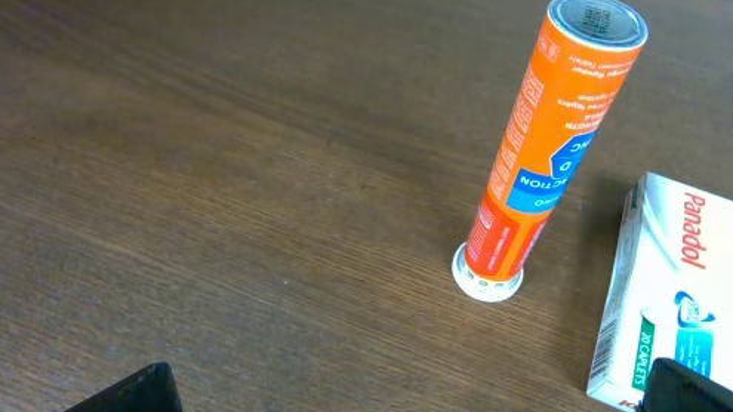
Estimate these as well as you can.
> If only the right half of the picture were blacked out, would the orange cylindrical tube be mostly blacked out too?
Yes.
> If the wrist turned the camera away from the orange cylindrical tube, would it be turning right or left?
Left.
